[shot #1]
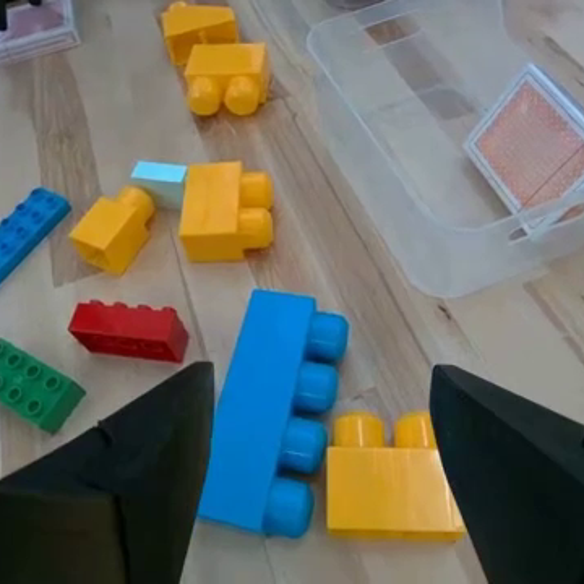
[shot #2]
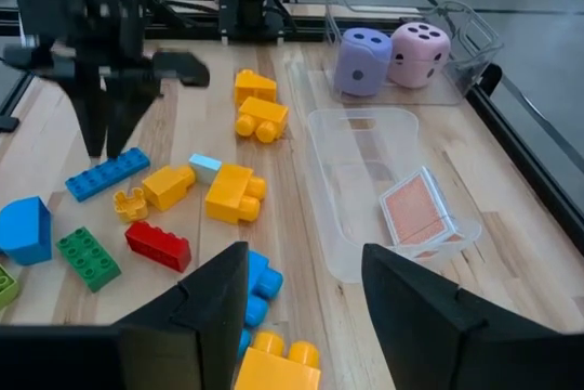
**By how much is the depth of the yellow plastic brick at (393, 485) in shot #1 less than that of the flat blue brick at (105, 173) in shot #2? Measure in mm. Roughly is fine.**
181

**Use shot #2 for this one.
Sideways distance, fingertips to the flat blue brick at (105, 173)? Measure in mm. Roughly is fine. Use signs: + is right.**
-216

